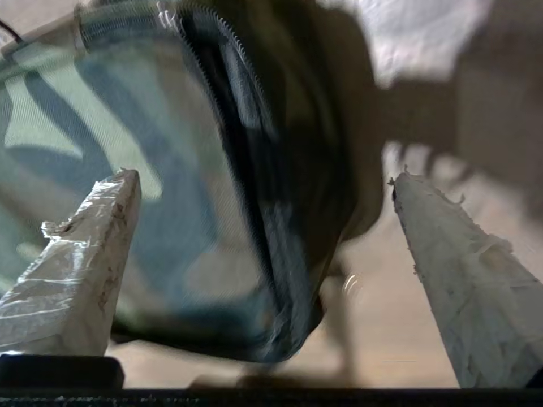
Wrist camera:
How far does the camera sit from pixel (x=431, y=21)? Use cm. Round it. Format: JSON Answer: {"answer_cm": 28}
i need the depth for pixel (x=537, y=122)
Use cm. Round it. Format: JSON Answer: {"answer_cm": 28}
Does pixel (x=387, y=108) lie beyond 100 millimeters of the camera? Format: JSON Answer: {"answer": true}
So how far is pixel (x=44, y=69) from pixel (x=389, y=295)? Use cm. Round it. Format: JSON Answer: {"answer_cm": 35}
